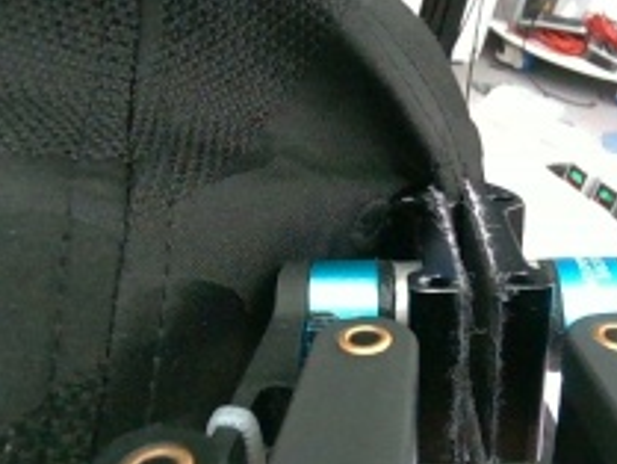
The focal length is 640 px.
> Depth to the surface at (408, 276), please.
8.4 centimeters
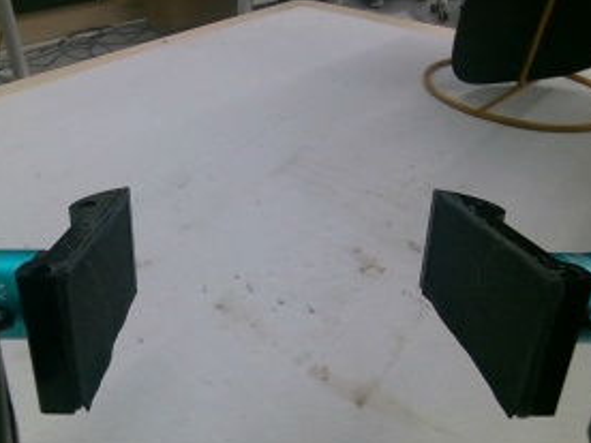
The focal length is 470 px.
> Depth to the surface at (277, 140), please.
33.4 centimeters
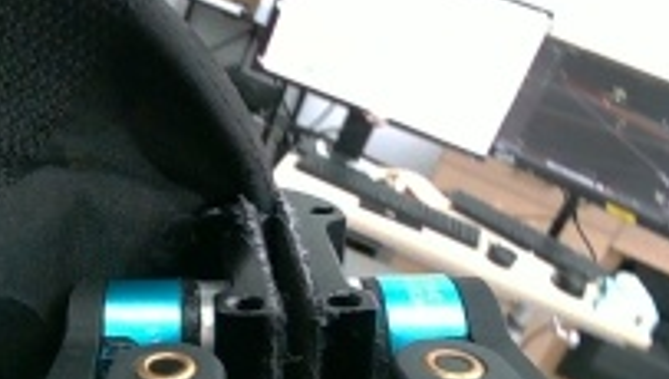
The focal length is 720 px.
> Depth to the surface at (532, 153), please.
184.0 centimeters
